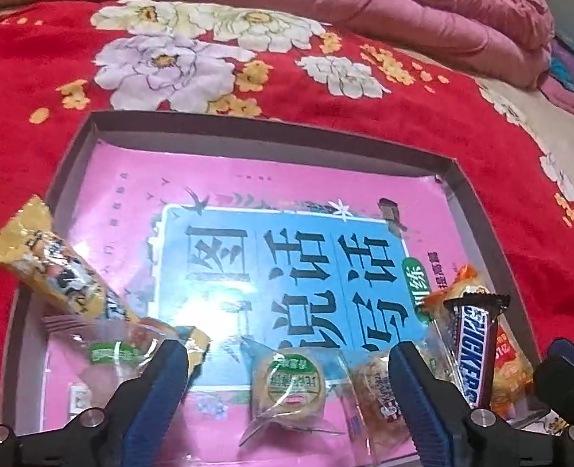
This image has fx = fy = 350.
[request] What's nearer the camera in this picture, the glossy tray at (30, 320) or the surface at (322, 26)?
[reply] The glossy tray at (30, 320)
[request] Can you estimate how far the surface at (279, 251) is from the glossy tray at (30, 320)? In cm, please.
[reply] 15 centimeters
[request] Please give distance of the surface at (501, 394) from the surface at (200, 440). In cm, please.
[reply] 17 centimeters
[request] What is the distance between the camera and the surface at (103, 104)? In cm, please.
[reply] 26 centimeters
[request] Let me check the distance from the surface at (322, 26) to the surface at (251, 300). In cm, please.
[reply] 42 centimeters
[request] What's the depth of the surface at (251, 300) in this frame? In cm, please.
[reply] 19 centimeters
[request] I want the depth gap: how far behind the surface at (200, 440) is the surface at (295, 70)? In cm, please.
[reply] 18 centimeters
